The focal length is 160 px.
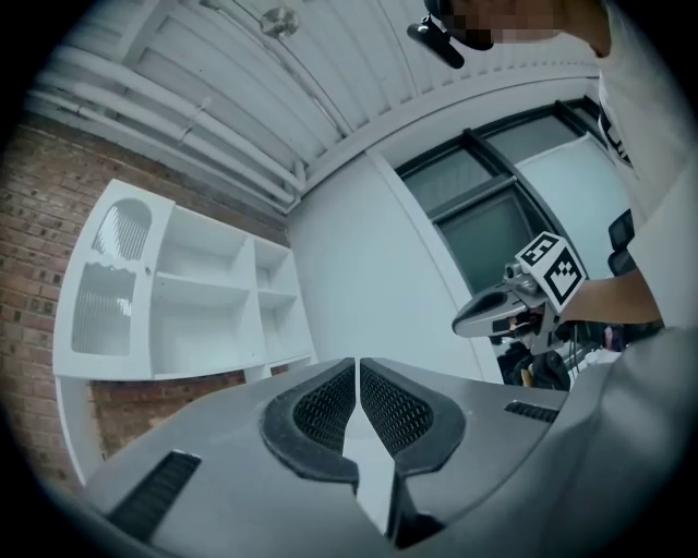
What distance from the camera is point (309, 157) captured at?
4.496 feet

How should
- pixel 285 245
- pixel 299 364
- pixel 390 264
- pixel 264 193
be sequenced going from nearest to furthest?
pixel 299 364 < pixel 390 264 < pixel 264 193 < pixel 285 245

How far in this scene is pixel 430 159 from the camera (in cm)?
137.7

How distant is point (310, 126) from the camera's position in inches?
42.98

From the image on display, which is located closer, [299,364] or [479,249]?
[299,364]

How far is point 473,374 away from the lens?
69.0 centimetres

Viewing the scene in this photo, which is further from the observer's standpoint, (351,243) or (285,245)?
(285,245)

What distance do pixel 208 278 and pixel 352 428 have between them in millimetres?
1324

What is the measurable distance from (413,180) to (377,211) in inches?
29.06

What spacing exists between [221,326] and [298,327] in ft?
1.291

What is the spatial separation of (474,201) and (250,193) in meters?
1.777

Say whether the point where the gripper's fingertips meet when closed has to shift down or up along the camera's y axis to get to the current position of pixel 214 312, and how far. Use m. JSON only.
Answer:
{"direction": "down", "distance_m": 0.111}

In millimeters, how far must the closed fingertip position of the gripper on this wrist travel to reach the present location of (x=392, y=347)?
926

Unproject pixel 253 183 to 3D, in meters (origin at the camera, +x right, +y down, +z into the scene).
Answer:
(-0.779, -0.748, 1.081)

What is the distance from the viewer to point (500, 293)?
207 mm

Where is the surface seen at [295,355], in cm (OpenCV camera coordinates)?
(-26.5, 35.7, 69.5)

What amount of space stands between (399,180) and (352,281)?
2.701 ft

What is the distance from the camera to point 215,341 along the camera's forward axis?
603mm

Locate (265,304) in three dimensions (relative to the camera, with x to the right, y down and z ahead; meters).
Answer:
(-0.491, 0.148, 0.862)

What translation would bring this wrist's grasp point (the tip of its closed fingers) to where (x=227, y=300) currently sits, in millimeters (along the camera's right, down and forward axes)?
(-586, 48, 544)

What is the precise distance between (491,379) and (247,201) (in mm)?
2130

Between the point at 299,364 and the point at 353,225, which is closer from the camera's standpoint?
the point at 299,364

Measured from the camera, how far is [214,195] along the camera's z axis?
93.9cm

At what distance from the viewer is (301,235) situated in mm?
1483

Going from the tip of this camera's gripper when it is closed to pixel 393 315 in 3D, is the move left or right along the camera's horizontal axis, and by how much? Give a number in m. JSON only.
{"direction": "right", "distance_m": 0.236}

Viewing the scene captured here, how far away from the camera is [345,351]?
3.527ft

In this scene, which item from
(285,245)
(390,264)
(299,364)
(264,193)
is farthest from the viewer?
(285,245)
